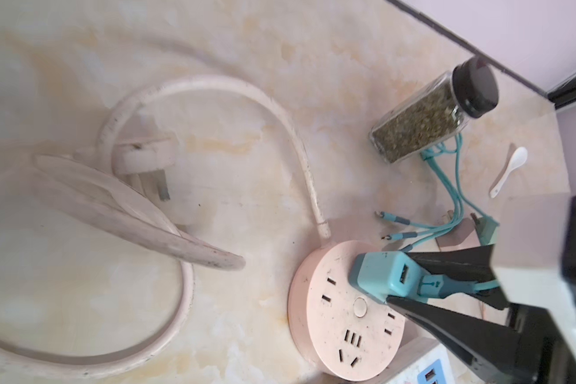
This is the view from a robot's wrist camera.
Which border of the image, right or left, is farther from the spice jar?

left

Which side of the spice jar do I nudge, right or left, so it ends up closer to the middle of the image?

right

